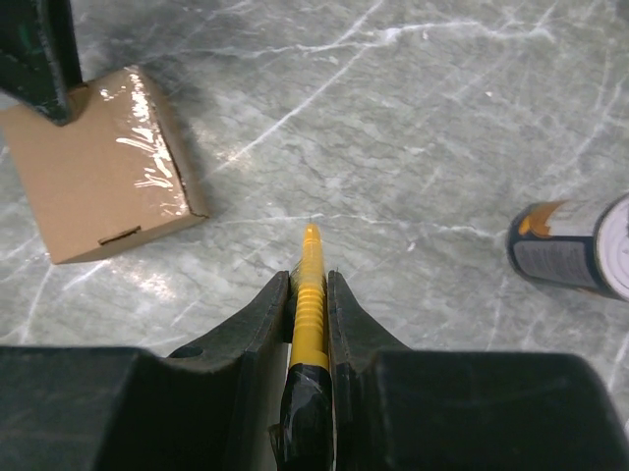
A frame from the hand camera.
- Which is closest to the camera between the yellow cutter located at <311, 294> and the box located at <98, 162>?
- The yellow cutter.
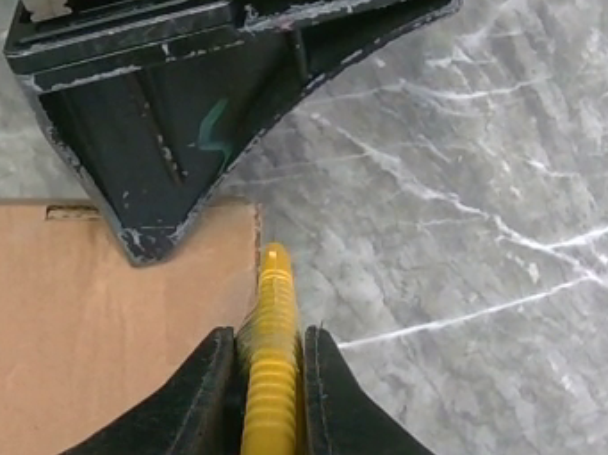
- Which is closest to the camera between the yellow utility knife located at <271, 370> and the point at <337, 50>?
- The yellow utility knife located at <271, 370>.
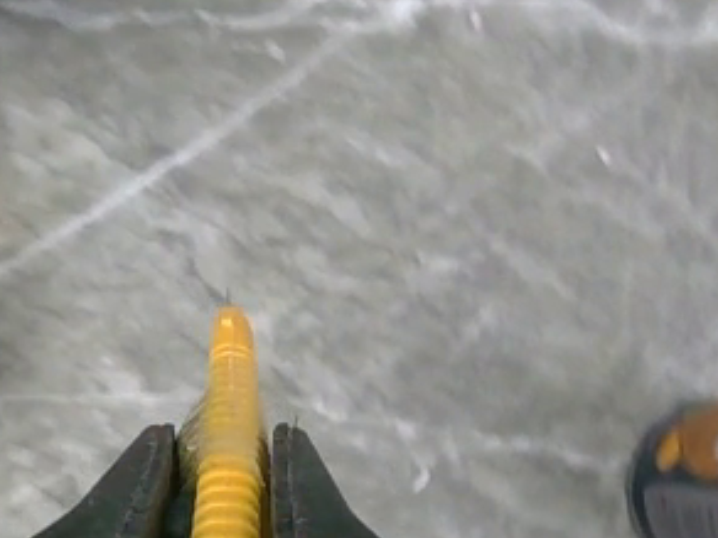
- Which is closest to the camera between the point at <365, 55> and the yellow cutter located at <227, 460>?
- The yellow cutter located at <227, 460>.
